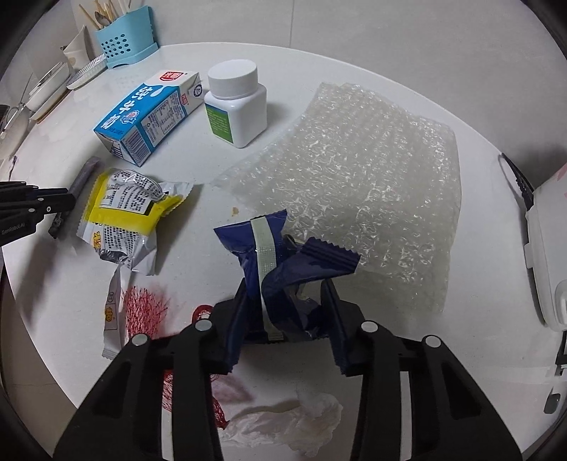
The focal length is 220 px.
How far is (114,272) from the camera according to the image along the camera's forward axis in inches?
4.56

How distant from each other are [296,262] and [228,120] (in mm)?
120

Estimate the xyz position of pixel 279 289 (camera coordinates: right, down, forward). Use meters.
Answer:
(-0.004, 0.026, 0.094)

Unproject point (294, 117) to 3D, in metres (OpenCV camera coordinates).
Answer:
(0.006, -0.112, 0.195)

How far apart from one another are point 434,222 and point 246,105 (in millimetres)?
181

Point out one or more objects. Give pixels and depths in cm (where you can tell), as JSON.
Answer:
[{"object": "white appliance", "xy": [547, 255]}, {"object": "crumpled dark blue wrapper", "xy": [273, 255], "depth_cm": 10.0}, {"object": "crumpled white tissue", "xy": [294, 422]}]

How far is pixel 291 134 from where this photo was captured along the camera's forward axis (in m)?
0.185

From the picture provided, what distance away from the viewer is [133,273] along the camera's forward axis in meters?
0.130

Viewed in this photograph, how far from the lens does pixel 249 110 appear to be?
0.476ft

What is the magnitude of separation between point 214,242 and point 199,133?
11.4cm

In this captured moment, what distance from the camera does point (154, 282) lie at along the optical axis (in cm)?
12.9

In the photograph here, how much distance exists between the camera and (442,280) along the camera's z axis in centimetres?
14.2

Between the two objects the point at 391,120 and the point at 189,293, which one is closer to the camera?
the point at 189,293

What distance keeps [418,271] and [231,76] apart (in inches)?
7.69

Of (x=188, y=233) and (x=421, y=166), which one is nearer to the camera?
(x=188, y=233)

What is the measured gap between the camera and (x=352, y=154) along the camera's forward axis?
0.181m

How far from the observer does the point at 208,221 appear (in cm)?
14.9

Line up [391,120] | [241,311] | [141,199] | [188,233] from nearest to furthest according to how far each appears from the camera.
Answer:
[241,311] < [141,199] < [188,233] < [391,120]
